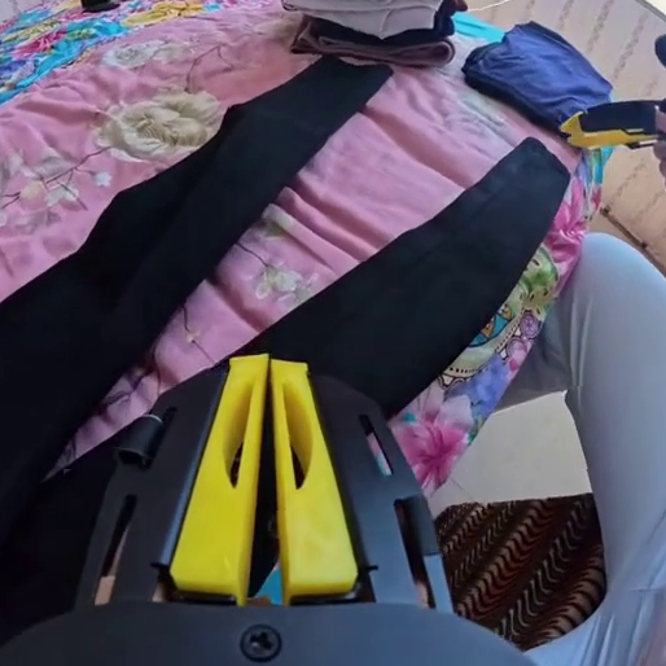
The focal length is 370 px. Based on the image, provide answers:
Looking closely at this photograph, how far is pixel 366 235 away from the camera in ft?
1.13

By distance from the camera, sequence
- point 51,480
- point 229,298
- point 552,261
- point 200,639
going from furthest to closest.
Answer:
point 552,261 → point 229,298 → point 51,480 → point 200,639

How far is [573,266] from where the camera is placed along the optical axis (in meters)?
0.42

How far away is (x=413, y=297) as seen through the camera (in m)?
0.32

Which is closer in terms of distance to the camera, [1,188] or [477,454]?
[1,188]

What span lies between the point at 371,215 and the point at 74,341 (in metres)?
0.30

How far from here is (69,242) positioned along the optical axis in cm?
30.8

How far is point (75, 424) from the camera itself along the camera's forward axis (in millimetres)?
216

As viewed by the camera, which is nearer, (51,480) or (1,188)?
(51,480)

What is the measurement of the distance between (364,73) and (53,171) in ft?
1.54

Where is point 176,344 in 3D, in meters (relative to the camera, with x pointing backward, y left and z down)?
(-0.269, 0.122, 0.008)

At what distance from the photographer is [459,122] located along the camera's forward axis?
0.47 metres

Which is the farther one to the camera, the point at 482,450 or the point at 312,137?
the point at 482,450

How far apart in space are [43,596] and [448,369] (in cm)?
37.0

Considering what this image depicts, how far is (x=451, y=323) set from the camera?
0.32 meters

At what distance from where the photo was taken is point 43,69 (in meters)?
0.52

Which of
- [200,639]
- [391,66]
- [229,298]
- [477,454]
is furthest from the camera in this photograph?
[477,454]

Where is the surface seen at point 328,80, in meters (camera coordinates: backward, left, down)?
(-0.462, -0.005, -0.365)

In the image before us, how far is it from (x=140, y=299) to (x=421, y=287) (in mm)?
238

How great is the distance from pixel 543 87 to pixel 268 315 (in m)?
0.63

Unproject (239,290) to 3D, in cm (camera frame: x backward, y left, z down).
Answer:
(-30.1, 7.9, -3.6)

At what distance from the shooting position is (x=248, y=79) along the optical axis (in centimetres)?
47.6

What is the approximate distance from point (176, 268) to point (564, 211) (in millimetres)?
509
